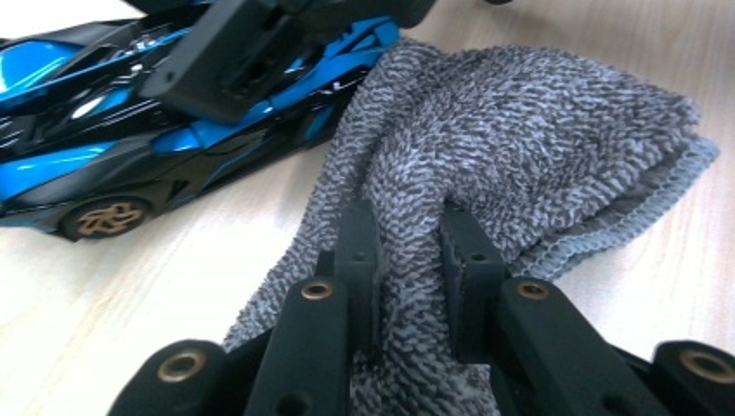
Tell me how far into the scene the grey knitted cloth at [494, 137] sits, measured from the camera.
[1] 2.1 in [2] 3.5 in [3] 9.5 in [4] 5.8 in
2
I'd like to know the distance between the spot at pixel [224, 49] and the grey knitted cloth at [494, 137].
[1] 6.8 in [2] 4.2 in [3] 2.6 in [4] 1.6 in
3
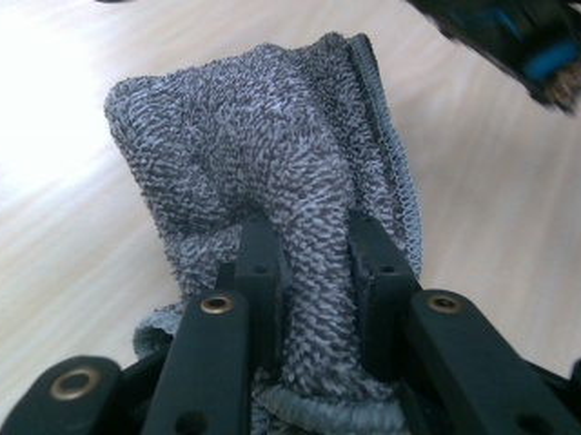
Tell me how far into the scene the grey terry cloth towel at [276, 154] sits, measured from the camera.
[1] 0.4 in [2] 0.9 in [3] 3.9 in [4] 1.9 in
3
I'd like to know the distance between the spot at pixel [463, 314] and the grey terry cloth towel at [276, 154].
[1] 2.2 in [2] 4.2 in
1
